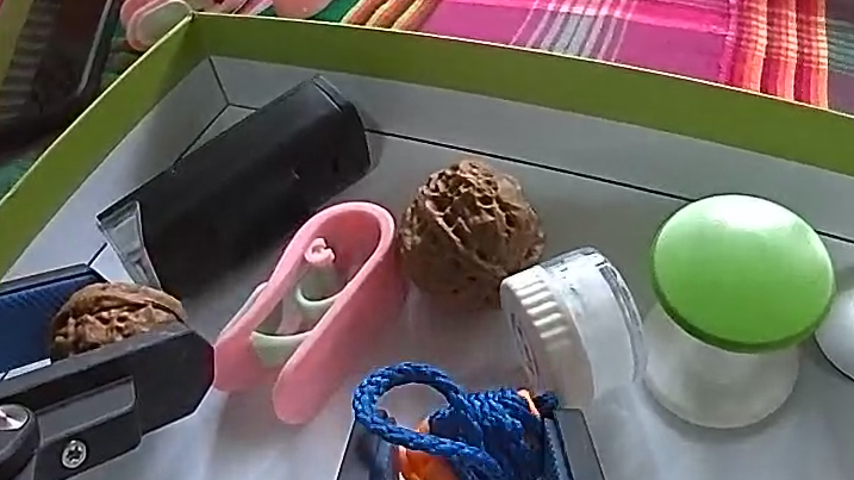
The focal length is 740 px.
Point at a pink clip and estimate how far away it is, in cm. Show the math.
Position in the image: (336, 286)
Edges: (270, 275), (364, 345)
Size in pixels = sqrt((364 - 270)**2 + (345 - 275)**2) = 117 px
True size ~ 2.4 cm
Depth = focal length * true size / size in pixels = 740 * 2.4 / 117 = 15.2 cm
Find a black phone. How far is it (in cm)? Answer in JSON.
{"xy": [38, 61], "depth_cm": 24.8}
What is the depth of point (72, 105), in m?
0.229
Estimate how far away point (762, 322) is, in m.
0.112
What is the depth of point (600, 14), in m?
0.227
